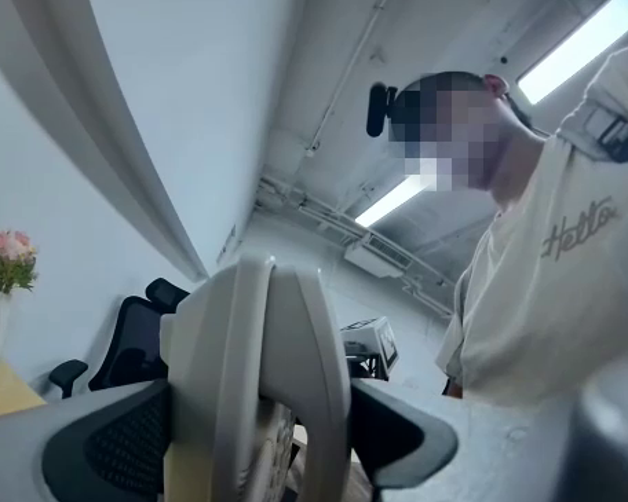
Depth of pixel (256, 244) from the viewer? A rough figure will do. Answer in a sentence. Answer: That's 3.4 m.
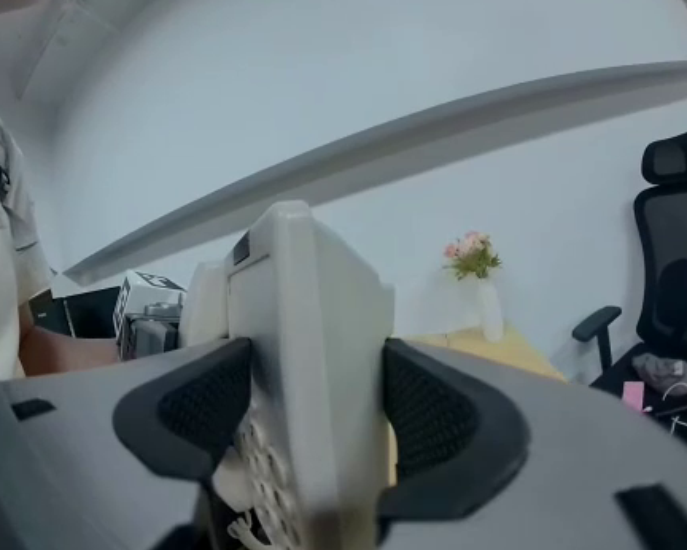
Depth of pixel (414, 348) from the viewer? A rough figure will do. Answer in a sentence. Answer: That's 0.1 m.
